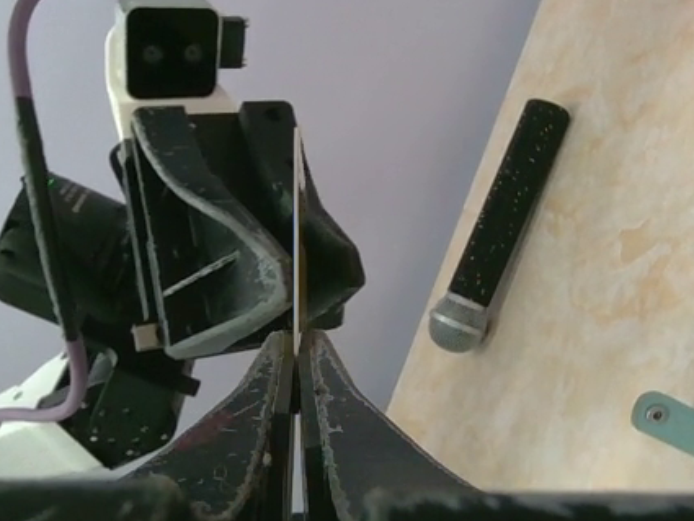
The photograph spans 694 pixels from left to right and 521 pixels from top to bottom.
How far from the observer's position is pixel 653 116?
0.506 m

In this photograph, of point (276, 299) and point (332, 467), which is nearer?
point (332, 467)

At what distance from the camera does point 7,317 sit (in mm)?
746

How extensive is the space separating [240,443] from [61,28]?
76.2 centimetres

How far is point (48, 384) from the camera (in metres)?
0.405

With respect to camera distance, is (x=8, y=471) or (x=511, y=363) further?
(x=511, y=363)

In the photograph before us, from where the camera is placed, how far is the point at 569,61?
66.7 centimetres

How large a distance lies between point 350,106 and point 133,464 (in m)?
0.529

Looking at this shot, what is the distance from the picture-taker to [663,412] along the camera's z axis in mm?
346

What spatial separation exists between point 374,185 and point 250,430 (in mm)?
747

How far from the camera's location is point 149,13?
0.294 metres

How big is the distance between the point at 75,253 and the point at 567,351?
33.7 cm

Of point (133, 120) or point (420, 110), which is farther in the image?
point (420, 110)

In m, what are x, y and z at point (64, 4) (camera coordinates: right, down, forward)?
(-0.302, -0.274, 0.734)

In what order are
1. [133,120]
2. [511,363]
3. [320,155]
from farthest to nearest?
[320,155] → [511,363] → [133,120]

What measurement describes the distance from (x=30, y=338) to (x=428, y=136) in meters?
0.504

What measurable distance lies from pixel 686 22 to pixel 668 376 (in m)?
0.265

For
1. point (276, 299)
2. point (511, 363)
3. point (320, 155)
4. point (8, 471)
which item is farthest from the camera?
point (320, 155)

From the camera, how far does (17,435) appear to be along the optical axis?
1.302 feet

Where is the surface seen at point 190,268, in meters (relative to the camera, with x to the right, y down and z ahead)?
(-0.060, 0.003, 0.267)

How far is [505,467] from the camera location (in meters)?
0.526

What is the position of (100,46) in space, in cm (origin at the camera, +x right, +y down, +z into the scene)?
(-26.6, -23.1, 74.5)

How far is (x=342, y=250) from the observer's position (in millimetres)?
219
